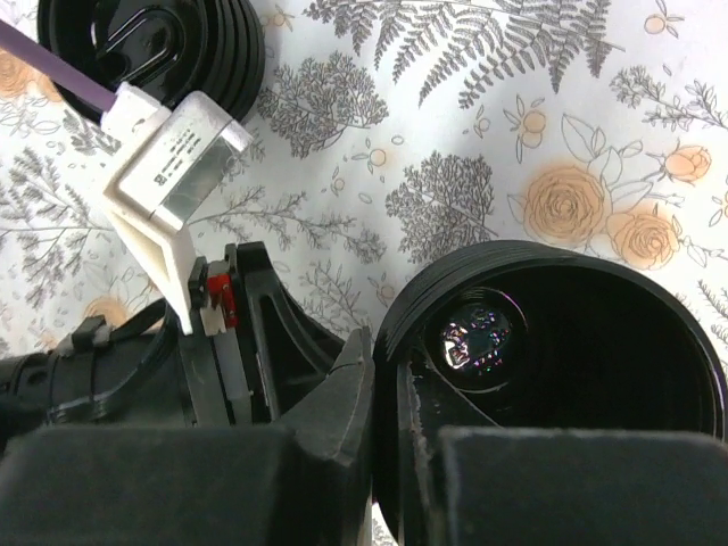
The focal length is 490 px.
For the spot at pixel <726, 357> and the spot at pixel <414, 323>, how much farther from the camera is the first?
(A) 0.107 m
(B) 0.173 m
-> (A) 0.107 m
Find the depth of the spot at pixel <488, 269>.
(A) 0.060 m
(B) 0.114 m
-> (B) 0.114 m
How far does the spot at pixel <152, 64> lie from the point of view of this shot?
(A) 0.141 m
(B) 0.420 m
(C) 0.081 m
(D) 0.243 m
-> (D) 0.243 m
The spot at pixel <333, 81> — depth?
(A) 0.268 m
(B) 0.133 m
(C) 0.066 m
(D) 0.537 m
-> (A) 0.268 m
